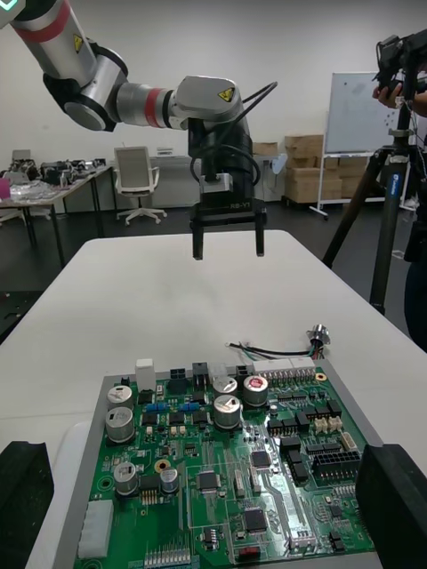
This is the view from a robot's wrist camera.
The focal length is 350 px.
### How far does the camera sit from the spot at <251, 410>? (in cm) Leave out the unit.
25.3

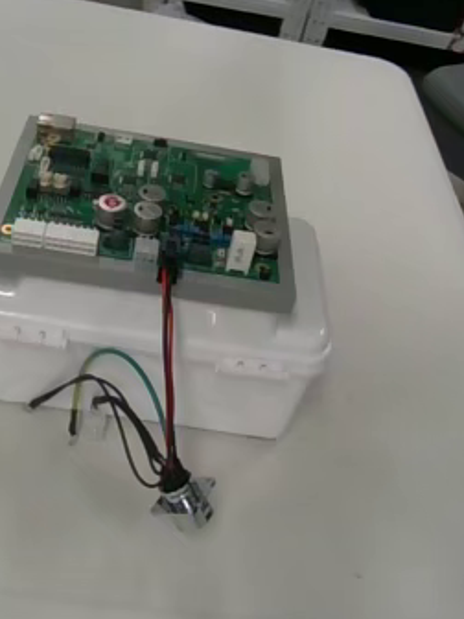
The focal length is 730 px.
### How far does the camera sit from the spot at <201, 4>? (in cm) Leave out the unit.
262.2

